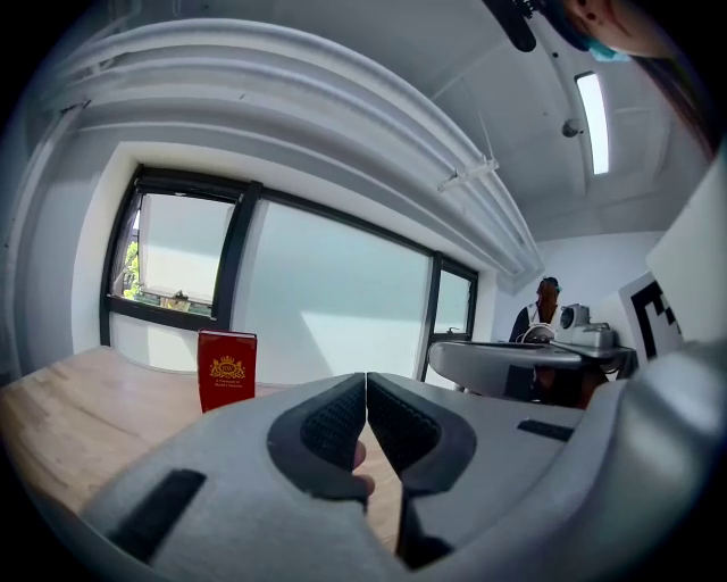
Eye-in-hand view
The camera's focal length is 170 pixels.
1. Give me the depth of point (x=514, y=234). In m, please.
1.315 m
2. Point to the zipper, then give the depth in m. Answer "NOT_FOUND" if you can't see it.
NOT_FOUND
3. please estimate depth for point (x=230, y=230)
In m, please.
0.819 m
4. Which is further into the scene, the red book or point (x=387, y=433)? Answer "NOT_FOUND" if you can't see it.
the red book
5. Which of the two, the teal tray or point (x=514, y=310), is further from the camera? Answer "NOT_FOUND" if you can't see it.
NOT_FOUND
